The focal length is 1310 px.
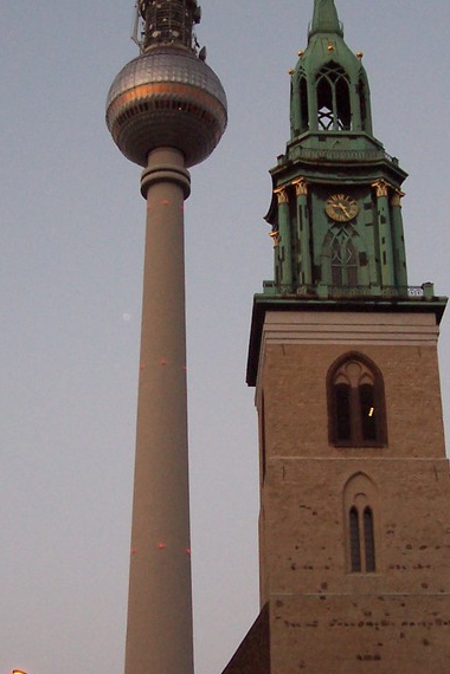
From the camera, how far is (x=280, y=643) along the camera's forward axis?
45.8m

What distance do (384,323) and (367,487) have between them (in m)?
7.02

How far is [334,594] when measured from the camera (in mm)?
46910

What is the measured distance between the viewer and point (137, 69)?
73.1 m

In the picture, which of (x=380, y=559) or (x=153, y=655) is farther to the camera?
(x=153, y=655)

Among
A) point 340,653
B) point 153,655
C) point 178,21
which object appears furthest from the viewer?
point 178,21

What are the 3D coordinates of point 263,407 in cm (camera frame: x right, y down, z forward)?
(158, 289, 5366)

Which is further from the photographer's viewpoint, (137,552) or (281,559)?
(137,552)

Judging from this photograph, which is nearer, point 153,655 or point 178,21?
point 153,655

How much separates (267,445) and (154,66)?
2926 cm

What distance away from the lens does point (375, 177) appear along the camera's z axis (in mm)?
56745

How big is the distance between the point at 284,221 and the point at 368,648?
63.1 ft

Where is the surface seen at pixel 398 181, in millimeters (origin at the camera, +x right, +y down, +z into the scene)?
(7560, -6774, 57483)

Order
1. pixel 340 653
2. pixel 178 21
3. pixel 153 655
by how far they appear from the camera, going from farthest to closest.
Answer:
pixel 178 21 > pixel 153 655 > pixel 340 653

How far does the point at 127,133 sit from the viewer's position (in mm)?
72878

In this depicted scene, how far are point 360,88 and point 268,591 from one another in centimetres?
2522

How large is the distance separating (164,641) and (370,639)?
44.7ft

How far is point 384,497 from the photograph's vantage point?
160 feet

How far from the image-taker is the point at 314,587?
47.0 metres

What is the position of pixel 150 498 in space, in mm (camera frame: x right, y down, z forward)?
(-3422, 7469, 60401)

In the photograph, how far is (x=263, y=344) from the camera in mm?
52879

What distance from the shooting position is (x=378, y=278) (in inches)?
2132

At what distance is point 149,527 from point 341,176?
709 inches
